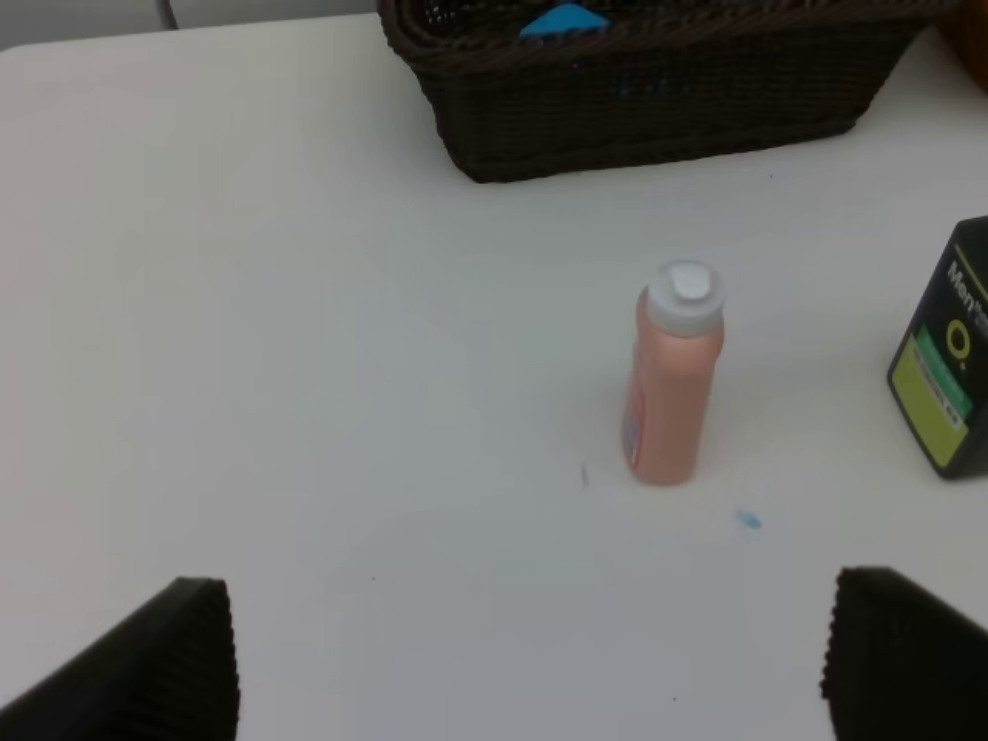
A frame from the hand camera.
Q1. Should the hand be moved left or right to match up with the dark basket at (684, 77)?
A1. right

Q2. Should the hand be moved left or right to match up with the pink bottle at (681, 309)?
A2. right

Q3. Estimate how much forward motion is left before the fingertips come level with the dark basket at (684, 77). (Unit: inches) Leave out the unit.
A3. 17.0

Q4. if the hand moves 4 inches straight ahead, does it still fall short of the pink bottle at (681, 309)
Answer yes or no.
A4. yes

